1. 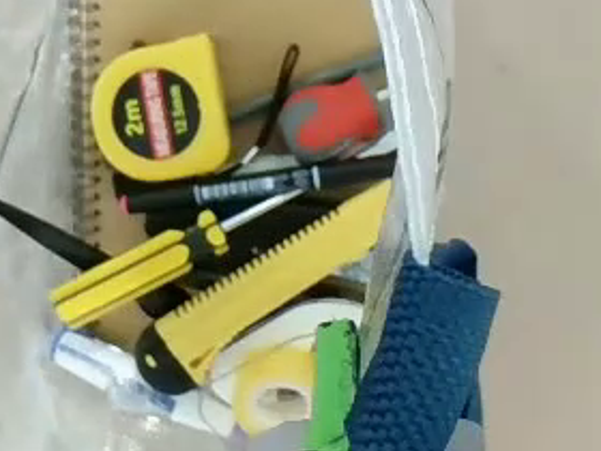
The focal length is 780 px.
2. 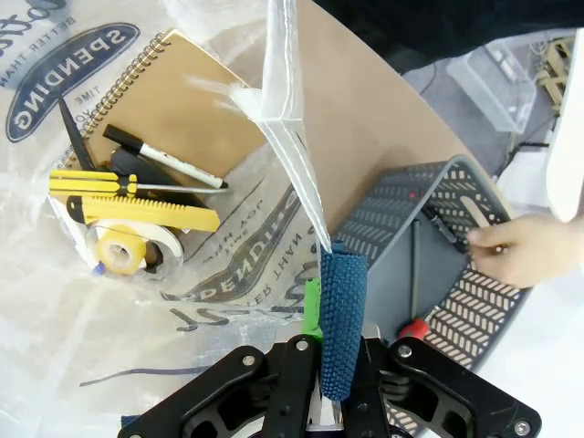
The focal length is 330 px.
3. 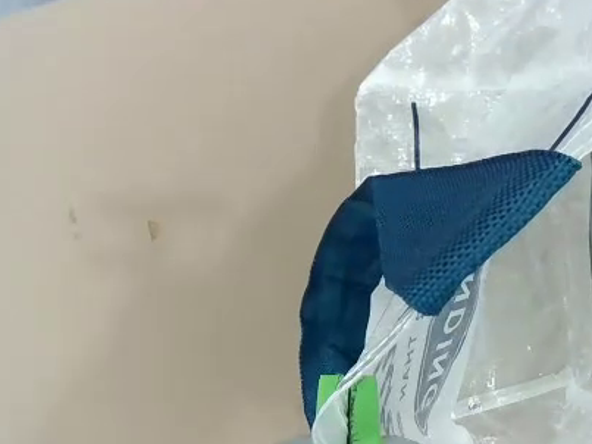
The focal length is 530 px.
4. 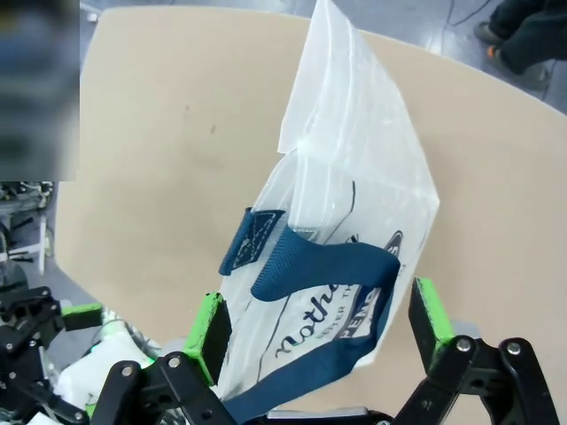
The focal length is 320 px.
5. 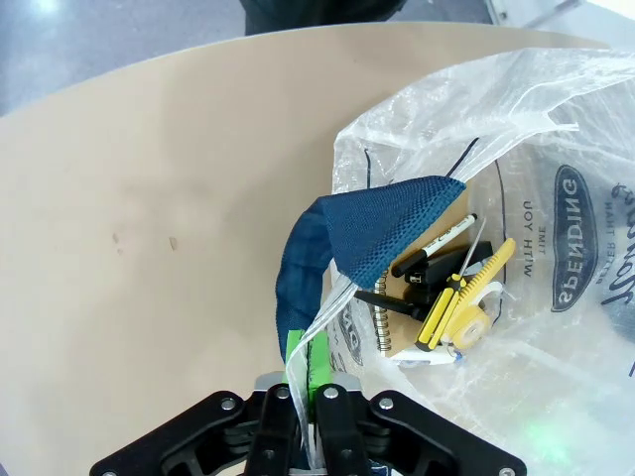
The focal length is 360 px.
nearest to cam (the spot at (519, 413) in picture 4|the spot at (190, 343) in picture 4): the spot at (519, 413) in picture 4
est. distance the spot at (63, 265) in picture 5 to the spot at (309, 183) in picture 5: 19 cm
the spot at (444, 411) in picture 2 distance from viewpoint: 8 cm
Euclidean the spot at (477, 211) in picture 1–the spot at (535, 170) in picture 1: 3 cm
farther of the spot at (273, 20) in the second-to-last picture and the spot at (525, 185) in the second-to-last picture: the spot at (273, 20) in the second-to-last picture
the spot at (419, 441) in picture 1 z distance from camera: 9 cm
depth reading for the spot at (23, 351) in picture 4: 18 cm
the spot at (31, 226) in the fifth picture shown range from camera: 20 cm
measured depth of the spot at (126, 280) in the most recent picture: 22 cm
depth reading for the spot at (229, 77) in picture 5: 22 cm
